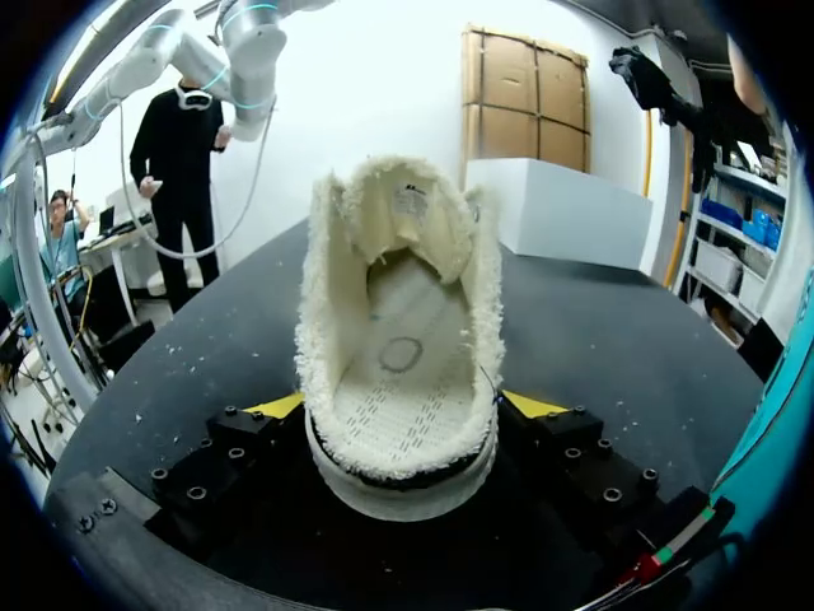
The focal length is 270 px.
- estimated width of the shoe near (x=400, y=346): 0.071 metres.
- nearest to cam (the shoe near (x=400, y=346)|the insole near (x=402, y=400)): The insole.
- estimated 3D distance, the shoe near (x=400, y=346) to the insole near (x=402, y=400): 0.042 metres.
